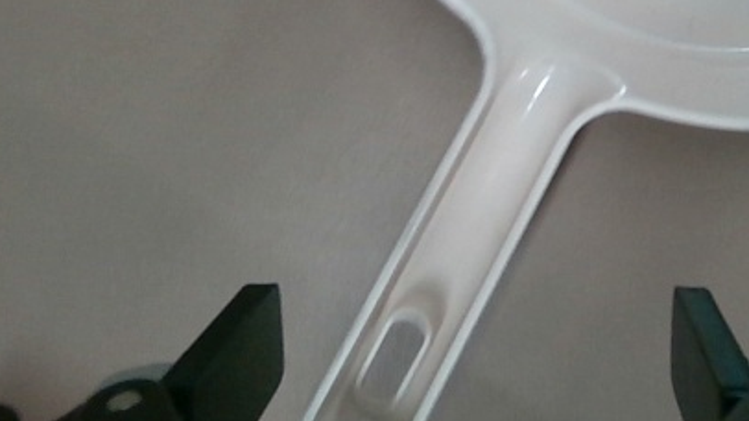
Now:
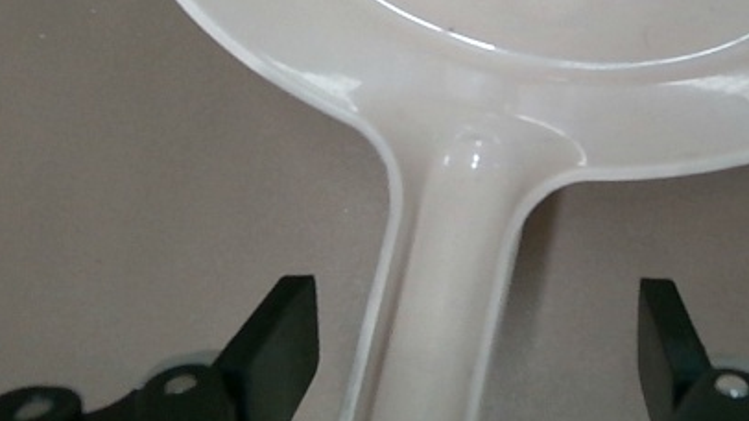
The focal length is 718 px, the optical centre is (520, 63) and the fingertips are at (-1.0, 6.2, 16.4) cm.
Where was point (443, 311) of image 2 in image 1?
[492, 183]
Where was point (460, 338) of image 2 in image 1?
[499, 209]
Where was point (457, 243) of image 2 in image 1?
[511, 135]
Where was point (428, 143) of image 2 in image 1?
[517, 56]
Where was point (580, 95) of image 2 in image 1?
[633, 50]
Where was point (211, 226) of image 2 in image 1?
[284, 82]
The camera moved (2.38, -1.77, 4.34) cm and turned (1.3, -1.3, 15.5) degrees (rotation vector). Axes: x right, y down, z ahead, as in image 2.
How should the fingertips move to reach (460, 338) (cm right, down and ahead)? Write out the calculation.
In image 1: (499, 209)
Lens distortion: small
Corrected for the turn = (499, 209) rotated by (-1.3, 1.3, -15.5) degrees = (557, 224)
Shift in y = 224 - 338 = -114 px
Pixels from centre = 224 - 63 = 161 px
Depth = (focal length * move down - pixels from centre * move ahead) / shift = (718 * (-1.77) - 161 * 4.34) / (-114) = (-1270.86 - 698.74) / (-114) = -1969.6 / (-114) = 17.3 cm
Right of the camera = (x - centre x) * depth / focal length = (460 - 520) * 17.3 / 718 = -1.4 cm
Down from the camera = (y - centre y) * depth / focal length = (338 - 63) * 17.3 / 718 = 6.6 cm
From the fingertips = (right, down, depth) - fingertips = (-1.4, 6.6, 17.3) - (-1.0, 6.2, 16.4) = (-0.4, 0.4, 0.9) cm
Would closing now pinch that exact spot? maybe
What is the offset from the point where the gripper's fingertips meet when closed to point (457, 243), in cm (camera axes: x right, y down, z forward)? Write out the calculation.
In image 1: (511, 135)
Lens distortion: small
Corrected for the turn = (511, 135) rotated by (-1.3, 1.3, -15.5) degrees = (549, 149)
Shift in y = 149 - 243 = -94 px
Pixels from centre = 149 - 63 = 86 px
Depth = (focal length * move down - pixels from centre * move ahead) / shift = (718 * (-1.77) - 86 * 4.34) / (-94) = (-1270.86 - 373.24) / (-94) = -1644.1 / (-94) = 17.5 cm
Right of the camera = (x - centre x) * depth / focal length = (457 - 520) * 17.5 / 718 = -1.5 cm
Down from the camera = (y - centre y) * depth / focal length = (243 - 63) * 17.5 / 718 = 4.4 cm
From the fingertips = (right, down, depth) - fingertips = (-1.5, 4.4, 17.5) - (-1.0, 6.2, 16.4) = (-0.5, -1.8, 1.1) cm
Would closing now pinch that exact spot? maybe
